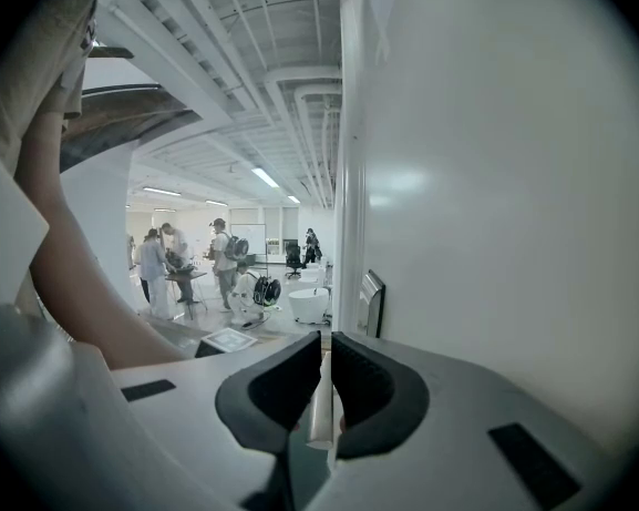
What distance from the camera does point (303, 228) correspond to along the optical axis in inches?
175.59

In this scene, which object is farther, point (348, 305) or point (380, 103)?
point (348, 305)

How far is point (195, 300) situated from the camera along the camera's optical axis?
3.180m

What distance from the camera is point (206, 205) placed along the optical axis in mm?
3834

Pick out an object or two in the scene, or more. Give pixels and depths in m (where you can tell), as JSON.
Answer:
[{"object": "plate", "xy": [370, 300], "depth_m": 0.176}, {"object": "pale lever handle", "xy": [320, 400]}]

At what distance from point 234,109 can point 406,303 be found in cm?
204.4

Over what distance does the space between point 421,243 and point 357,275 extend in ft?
0.716

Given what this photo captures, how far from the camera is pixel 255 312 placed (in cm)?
286.7

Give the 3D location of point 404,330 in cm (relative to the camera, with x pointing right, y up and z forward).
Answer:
(6.3, -5.7, 11.1)

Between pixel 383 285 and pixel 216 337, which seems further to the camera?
pixel 216 337

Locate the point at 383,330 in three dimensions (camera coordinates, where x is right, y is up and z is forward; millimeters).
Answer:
(66, -78, 158)

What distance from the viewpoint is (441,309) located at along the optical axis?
7.1 centimetres

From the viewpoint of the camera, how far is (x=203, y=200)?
3781mm

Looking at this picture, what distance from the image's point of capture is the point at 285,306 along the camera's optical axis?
10.813ft

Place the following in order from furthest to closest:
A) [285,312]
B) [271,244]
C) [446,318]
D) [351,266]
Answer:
[271,244], [285,312], [351,266], [446,318]

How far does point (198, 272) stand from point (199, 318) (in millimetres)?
910

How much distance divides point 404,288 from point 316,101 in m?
1.558

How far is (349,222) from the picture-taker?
0.331 metres
